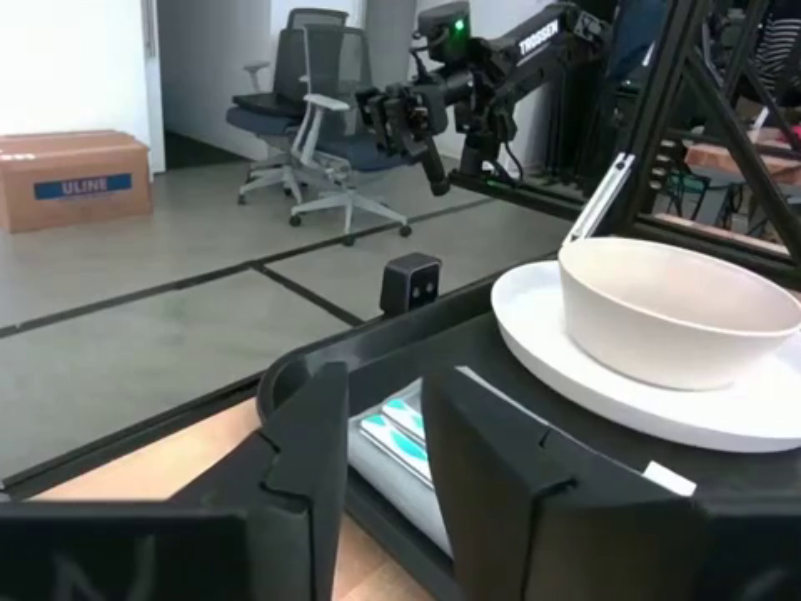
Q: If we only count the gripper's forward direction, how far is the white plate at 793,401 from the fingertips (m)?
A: About 0.226m, forward only.
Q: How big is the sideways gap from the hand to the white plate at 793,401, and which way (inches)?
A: It comes to 11.7in right.
